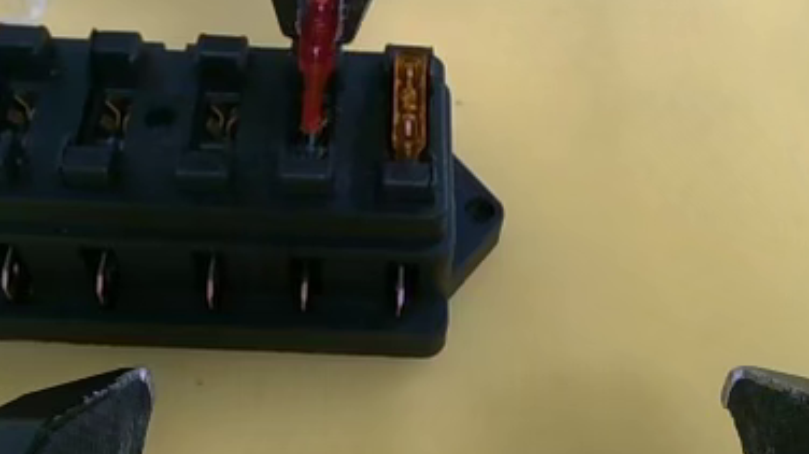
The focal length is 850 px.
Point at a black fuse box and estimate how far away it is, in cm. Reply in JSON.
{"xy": [106, 186], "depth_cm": 12.4}
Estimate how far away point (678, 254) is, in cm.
15.3
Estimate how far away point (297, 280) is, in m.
0.132
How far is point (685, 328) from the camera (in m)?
0.145
